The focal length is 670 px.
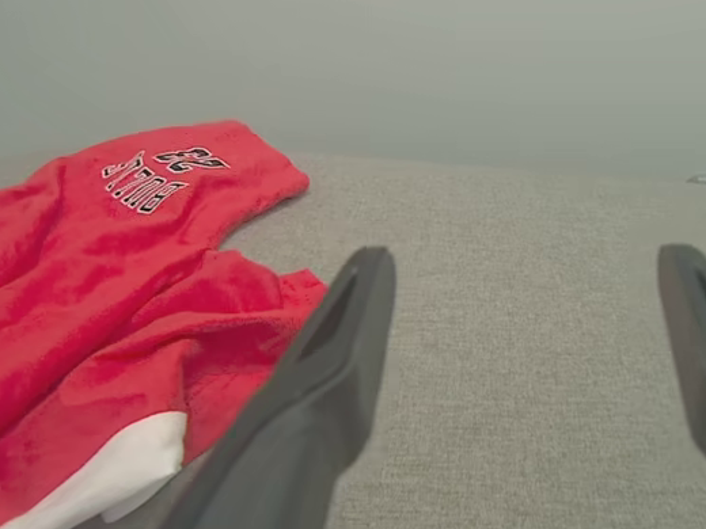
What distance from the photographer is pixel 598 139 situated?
711 mm

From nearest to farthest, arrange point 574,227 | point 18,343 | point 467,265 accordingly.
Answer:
point 18,343, point 467,265, point 574,227

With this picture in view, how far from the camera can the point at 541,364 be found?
27.9cm

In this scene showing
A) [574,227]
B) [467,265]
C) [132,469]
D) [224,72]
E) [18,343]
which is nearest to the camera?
[132,469]

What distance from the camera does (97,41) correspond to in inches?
29.43

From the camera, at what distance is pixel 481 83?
698 mm

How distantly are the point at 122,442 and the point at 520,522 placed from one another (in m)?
0.126

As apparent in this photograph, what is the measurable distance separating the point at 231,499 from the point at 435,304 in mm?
252

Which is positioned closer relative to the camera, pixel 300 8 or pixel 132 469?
pixel 132 469

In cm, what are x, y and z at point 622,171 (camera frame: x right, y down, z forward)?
(30.7, -10.7, 72.5)

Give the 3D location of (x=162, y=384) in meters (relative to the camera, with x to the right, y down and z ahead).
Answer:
(-0.059, 0.038, 0.238)

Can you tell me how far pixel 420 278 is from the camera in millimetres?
336

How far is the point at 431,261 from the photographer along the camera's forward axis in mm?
349

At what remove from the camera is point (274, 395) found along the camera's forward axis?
0.082 meters

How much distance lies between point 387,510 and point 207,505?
0.175 m

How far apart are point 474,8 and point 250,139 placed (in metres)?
0.332

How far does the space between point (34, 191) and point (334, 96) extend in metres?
0.394

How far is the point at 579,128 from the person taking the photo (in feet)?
2.319

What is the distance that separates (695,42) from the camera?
63.4 centimetres

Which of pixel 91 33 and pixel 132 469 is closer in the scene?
pixel 132 469

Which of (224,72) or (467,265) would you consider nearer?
(467,265)

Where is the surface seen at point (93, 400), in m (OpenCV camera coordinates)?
(-0.078, 0.042, 0.237)

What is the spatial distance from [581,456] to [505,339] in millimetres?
68
